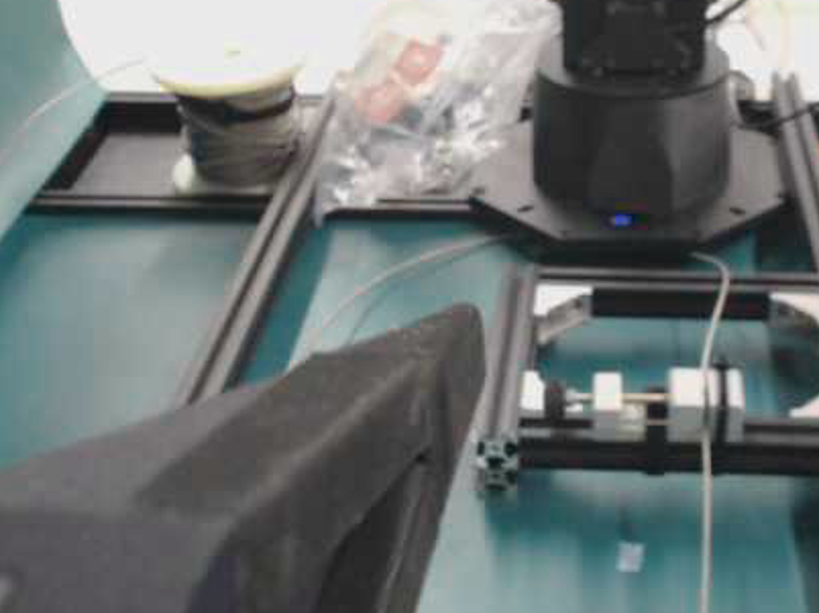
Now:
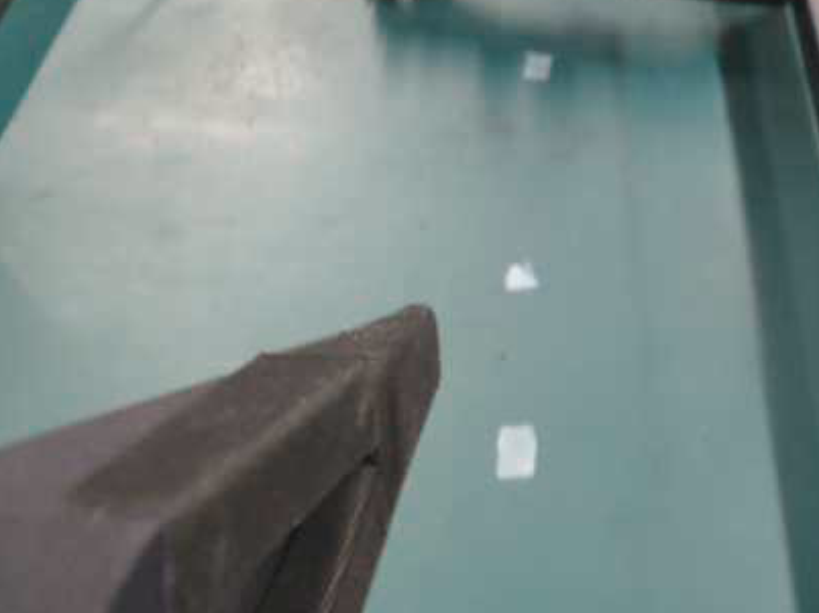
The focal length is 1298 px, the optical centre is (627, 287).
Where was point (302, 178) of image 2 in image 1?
out of view
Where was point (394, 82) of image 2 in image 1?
[505, 586]
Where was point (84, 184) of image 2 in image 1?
out of view
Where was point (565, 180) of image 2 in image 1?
out of view
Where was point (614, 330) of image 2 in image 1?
out of view
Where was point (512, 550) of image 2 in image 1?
out of view
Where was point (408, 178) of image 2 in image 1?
out of view
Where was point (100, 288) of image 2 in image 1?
out of view
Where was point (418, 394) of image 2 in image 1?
on the gripper
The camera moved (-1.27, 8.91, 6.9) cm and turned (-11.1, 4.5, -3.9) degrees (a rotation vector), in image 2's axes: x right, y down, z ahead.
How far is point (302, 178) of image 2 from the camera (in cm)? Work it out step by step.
In image 1: out of view, so can't triangulate
Depth by eye ~ 43.1 cm
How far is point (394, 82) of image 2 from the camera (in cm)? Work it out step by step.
In image 1: (505, 586)
Lens distortion: small
Without the rotation = (505, 586) rotated by (11.1, -4.5, 3.9) degrees = (394, 319)
Shift in y = 319 - 82 = 237 px
Pixels from centre = 319 - 287 = 32 px
Depth = (focal length * move down - pixels from centre * move ahead) / shift = (1298 * 8.91 - 32 * 6.9) / 237 = (11565.18 - 220.8) / 237 = 11344.38 / 237 = 47.9 cm
